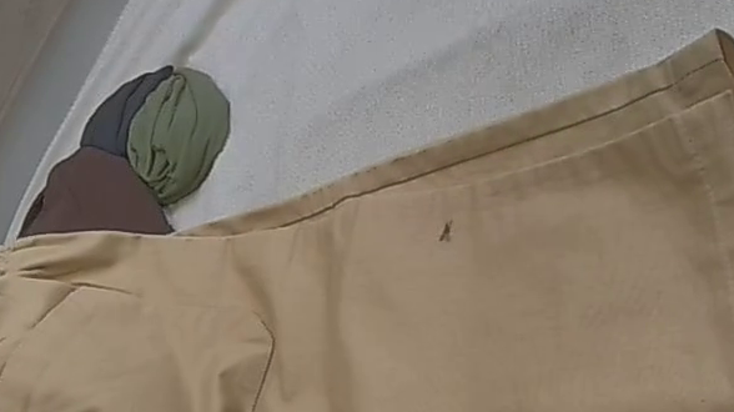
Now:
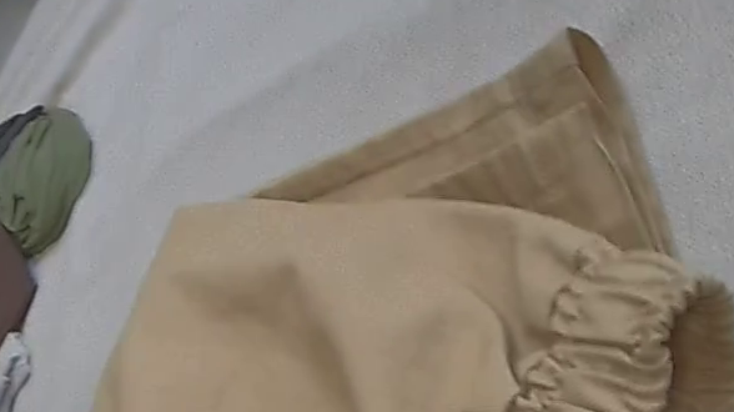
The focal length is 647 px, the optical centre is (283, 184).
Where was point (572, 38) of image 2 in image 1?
[718, 37]
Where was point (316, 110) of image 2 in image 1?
[475, 83]
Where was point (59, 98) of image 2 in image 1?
[186, 59]
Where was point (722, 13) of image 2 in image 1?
out of view
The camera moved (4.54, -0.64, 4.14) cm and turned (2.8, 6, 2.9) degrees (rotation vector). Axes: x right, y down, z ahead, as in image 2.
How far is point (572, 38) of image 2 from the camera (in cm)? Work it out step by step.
Match in image 1: (718, 37)
Lens distortion: too large to triangulate
Estimated depth ~ 17.3 cm
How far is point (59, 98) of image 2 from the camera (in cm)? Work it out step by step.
Match in image 1: (186, 59)
Lens distortion: too large to triangulate
Estimated depth ~ 64.7 cm
